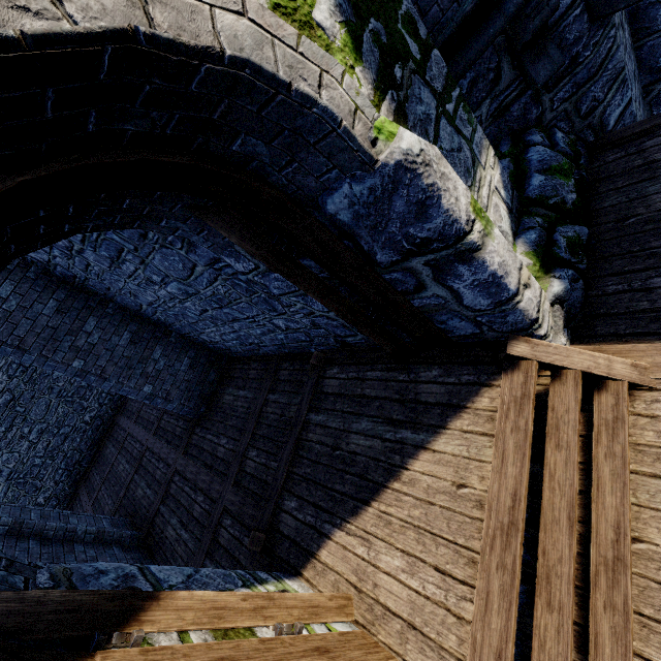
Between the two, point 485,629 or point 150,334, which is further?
point 150,334

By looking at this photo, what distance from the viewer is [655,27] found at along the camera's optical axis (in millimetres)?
4914

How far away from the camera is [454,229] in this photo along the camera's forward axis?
7.07ft

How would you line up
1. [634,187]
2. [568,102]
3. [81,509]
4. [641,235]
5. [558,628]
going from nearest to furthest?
[558,628] → [641,235] → [634,187] → [568,102] → [81,509]

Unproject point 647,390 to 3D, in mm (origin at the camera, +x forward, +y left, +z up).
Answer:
(2711, -2597, -496)

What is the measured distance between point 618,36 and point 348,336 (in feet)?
15.6

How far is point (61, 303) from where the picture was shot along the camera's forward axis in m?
7.02

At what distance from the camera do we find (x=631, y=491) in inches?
98.8

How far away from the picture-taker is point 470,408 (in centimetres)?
314

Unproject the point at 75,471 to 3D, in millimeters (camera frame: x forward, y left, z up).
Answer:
(14922, 11495, -6365)

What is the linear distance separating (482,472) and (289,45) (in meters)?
3.16

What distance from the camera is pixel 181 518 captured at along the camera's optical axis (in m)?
7.06

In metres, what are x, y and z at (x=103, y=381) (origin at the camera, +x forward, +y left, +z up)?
(7.45, 5.11, -1.15)

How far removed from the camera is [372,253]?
8.45ft

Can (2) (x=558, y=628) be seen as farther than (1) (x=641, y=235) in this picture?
No

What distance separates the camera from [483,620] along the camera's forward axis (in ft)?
7.63

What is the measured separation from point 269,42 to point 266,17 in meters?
0.11

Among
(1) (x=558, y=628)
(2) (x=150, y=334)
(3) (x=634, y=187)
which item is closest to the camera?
(1) (x=558, y=628)

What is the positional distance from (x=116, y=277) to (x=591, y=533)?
711 centimetres

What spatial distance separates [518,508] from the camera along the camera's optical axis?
8.14 ft

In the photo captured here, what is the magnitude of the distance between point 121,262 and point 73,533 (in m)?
6.03

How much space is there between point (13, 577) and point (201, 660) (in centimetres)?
127

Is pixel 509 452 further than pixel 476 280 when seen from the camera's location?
Yes
